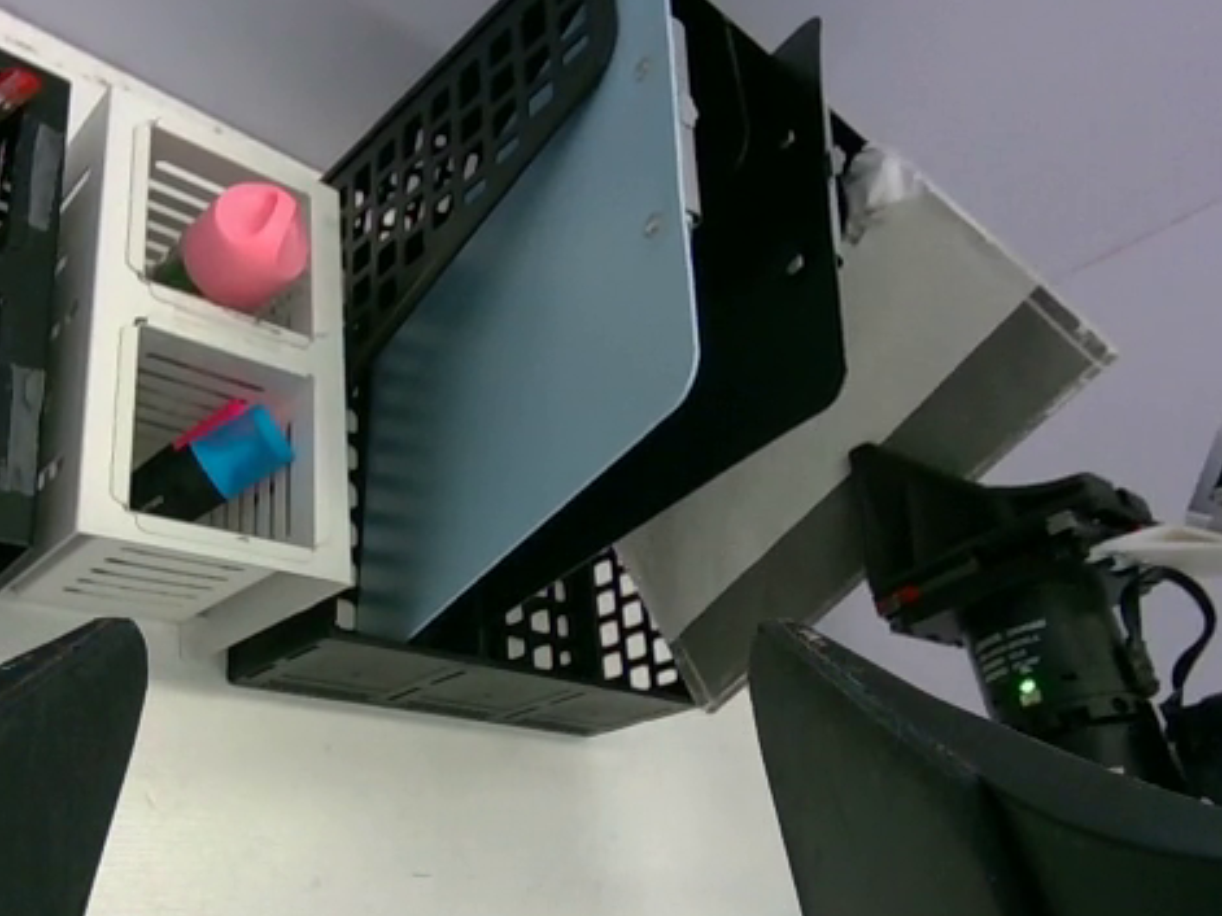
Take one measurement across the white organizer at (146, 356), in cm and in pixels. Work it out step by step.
Actual size ~ 20.7 cm
Opposite edges: (177, 621), (239, 135)
Size in pixels = sqrt((239 - 177)**2 + (621 - 135)**2) = 490 px
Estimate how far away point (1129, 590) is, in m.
0.382
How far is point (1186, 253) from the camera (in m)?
0.733
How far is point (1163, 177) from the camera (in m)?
0.693
